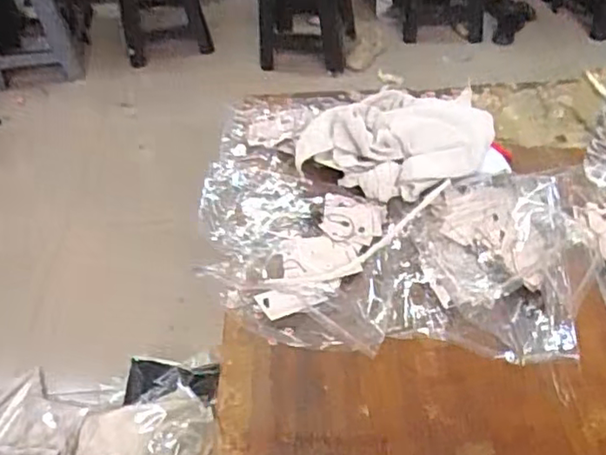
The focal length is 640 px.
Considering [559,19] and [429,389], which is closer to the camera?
[429,389]

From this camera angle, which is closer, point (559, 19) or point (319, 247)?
point (319, 247)

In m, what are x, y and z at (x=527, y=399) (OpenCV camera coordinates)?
(0.249, 0.191, 0.679)

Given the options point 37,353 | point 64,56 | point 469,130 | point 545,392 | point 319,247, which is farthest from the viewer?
point 64,56

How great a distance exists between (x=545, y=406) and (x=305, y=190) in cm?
44.2

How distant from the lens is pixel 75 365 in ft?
7.787

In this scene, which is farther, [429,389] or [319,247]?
[319,247]

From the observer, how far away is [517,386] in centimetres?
69.0

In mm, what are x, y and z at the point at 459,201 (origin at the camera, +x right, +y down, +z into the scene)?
(216, -36, 862)

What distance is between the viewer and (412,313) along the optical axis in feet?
2.453

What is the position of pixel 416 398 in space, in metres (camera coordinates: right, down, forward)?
(0.124, 0.187, 0.681)

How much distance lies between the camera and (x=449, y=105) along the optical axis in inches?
39.76

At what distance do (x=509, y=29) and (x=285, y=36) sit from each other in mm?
884

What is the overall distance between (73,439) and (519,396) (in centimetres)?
100.7

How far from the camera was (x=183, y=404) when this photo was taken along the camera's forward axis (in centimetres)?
135.1

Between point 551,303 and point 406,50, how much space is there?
1746 mm

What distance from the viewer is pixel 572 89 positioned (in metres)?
1.053

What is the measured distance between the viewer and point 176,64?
276.1 cm

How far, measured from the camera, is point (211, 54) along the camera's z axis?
2.651 metres

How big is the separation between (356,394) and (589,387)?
0.262 metres

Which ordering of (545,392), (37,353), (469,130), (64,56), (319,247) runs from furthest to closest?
1. (64,56)
2. (37,353)
3. (469,130)
4. (319,247)
5. (545,392)

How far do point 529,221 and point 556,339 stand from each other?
179 millimetres

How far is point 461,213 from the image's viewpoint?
0.848m
